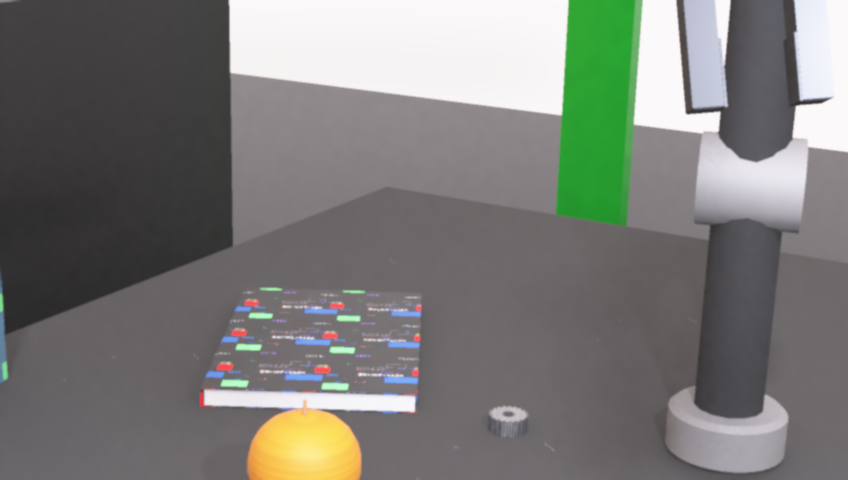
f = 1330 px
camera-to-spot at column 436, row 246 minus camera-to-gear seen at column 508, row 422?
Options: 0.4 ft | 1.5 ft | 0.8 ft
1.5 ft

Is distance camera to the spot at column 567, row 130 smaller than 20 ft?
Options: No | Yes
Yes

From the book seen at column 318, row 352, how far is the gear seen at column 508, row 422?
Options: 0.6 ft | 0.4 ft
0.6 ft

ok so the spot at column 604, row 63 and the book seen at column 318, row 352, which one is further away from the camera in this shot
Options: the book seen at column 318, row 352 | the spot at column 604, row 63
the spot at column 604, row 63

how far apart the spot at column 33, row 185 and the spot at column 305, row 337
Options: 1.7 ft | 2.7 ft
1.7 ft

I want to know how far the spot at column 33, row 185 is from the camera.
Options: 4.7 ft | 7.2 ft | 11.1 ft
4.7 ft

